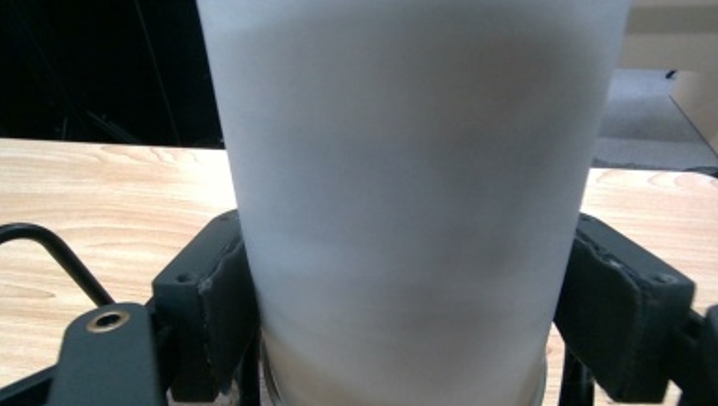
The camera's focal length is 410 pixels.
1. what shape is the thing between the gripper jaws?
It's a round, tapered cylinder that gets wider toward the top of the image.
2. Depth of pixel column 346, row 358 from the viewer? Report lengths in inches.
2.6
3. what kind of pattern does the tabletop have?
It has a light wood-grain pattern.
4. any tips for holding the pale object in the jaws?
grip gently, don't crush it
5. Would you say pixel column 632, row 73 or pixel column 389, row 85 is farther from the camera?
pixel column 632, row 73
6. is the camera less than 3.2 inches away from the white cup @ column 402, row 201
yep
